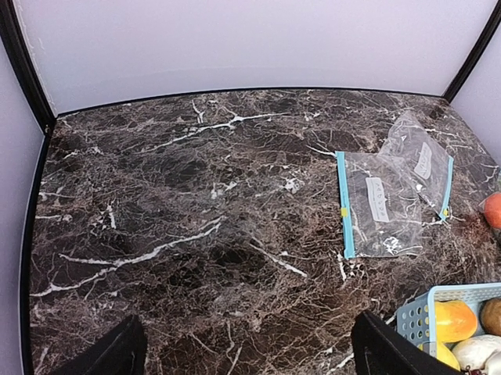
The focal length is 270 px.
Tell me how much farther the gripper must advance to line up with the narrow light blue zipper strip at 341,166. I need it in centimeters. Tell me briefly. Around 35 centimeters to go.
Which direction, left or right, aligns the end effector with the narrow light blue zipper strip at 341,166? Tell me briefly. The narrow light blue zipper strip at 341,166? right.
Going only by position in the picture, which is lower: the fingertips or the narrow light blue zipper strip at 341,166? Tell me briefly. In the picture, the fingertips appear lower than the narrow light blue zipper strip at 341,166.
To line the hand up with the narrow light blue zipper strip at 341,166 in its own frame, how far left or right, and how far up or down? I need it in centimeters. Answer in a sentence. Move the gripper 16 centimeters right and 5 centimeters down.
